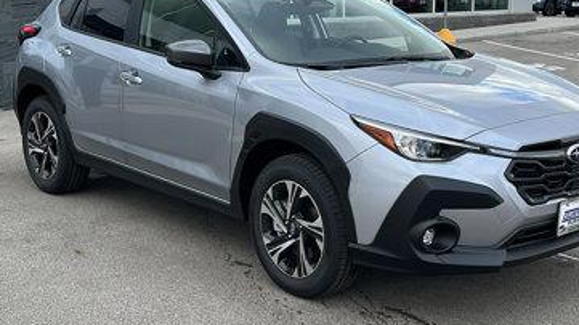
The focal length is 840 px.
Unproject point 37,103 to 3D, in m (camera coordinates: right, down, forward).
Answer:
(-1.96, -0.46, 6.59)

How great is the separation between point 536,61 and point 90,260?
12702 mm

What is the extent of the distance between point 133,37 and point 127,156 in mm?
786

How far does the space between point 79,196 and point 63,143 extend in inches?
19.4

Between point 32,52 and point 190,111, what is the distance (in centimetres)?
227

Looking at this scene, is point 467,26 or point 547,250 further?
point 467,26

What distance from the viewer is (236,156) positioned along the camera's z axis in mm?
4629

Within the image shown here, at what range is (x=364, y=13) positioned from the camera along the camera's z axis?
552cm

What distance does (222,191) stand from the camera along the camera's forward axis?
4.79m

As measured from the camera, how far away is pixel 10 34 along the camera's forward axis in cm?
1195

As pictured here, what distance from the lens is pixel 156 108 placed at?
5.19 meters

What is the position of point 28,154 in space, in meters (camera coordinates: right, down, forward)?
(-2.11, -0.07, 6.85)

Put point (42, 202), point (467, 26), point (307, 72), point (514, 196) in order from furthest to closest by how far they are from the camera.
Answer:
point (467, 26) > point (42, 202) > point (307, 72) > point (514, 196)

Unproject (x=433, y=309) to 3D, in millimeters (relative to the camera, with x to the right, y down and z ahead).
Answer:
(740, 756, 4273)

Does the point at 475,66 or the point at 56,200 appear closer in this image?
the point at 475,66

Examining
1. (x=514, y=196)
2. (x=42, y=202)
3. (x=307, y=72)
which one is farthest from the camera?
(x=42, y=202)

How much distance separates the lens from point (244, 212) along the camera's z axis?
4.74 m

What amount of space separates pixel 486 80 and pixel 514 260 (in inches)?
45.3

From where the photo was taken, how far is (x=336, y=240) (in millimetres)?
4039

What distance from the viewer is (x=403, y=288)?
14.9 feet

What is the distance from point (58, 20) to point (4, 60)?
18.7 ft

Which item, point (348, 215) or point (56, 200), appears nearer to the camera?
point (348, 215)

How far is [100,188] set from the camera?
681cm
